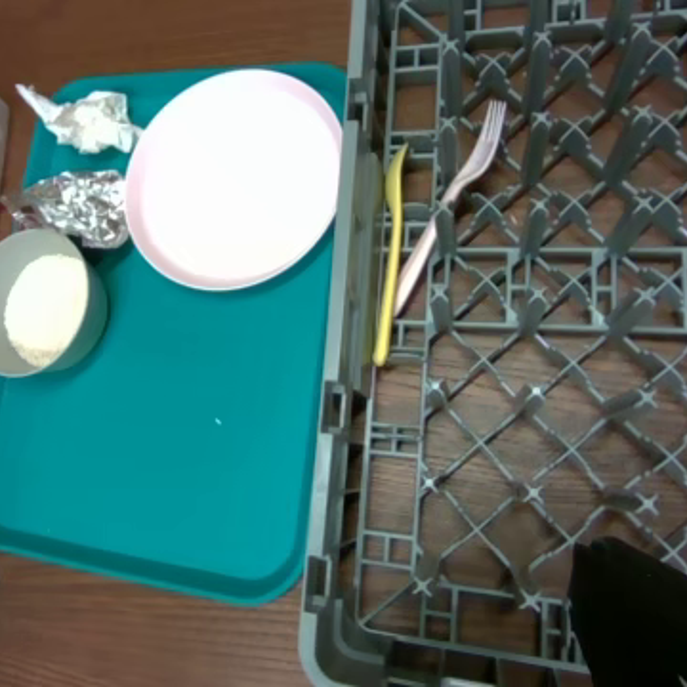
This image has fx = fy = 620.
Given the gripper's current pointing direction, how far ahead of the fingertips is the pale plate near x=233, y=174? Give it in inches. Tell me briefly.
Roughly 17.4 inches.
The pale plate near x=233, y=174 is on the left or the right of the end effector? Tell me briefly.
For the pale plate near x=233, y=174, it's left.
